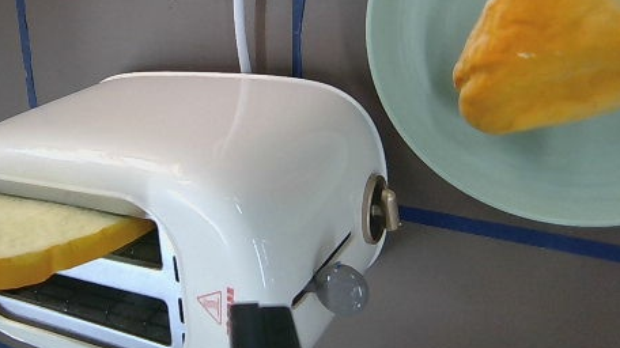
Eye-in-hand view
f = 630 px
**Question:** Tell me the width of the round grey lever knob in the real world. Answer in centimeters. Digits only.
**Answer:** 2.5

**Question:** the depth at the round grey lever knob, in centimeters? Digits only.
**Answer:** 27.5

